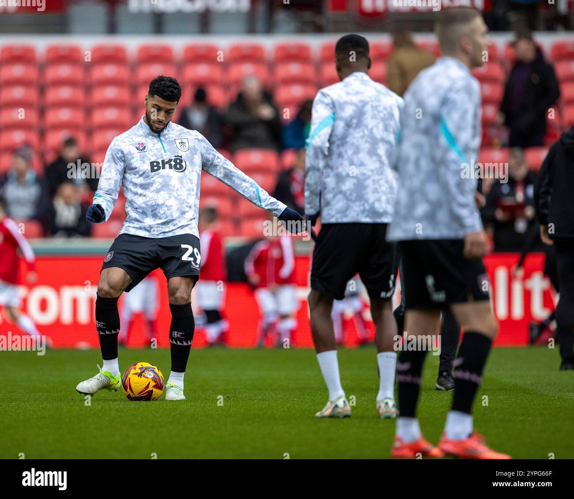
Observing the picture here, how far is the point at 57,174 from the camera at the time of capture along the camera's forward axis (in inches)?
617

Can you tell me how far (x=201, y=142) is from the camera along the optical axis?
7.36 metres

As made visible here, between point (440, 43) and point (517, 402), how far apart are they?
3081 millimetres

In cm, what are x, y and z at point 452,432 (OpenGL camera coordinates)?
(78, -86, -453)

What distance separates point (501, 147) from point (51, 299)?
8.23 meters

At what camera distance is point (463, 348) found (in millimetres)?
4625

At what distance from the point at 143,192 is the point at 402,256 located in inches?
110

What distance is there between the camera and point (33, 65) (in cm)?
1855

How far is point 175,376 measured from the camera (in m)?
7.23

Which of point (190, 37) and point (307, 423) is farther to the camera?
point (190, 37)

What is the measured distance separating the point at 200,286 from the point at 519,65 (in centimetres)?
669

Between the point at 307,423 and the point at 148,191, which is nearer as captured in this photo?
the point at 307,423

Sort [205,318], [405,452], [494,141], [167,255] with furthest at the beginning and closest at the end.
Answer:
[494,141] → [205,318] → [167,255] → [405,452]

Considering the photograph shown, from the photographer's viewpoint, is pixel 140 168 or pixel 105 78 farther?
pixel 105 78

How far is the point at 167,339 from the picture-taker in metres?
14.2

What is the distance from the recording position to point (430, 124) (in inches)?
180

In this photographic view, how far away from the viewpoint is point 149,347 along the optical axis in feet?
45.8

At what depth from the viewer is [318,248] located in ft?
19.7

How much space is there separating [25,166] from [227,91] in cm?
488

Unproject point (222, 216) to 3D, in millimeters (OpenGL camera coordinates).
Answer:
(-1086, 552, -16188)

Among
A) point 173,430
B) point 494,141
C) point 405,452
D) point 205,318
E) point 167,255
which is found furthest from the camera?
point 494,141

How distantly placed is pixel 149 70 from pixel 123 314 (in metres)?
5.88

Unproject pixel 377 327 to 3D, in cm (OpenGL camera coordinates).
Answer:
(58, -50, -619)
